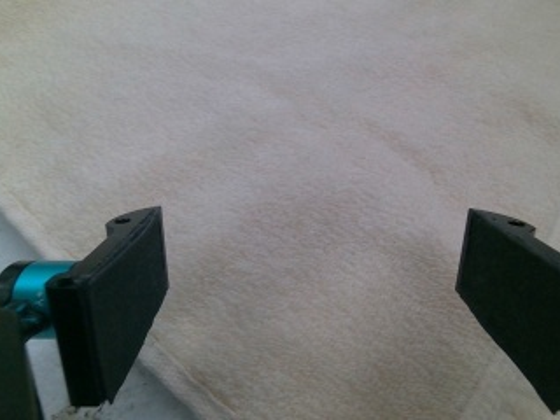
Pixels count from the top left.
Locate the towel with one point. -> x=324, y=132
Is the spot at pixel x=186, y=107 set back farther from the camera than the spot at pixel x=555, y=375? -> Yes
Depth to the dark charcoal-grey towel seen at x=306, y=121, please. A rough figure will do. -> I can't find the dark charcoal-grey towel in this picture.
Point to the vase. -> This image doesn't seem to have a vase in it.
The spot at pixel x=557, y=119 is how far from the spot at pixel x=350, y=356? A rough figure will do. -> It's about 16cm.
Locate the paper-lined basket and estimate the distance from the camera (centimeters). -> No paper-lined basket in view, so I can't say.
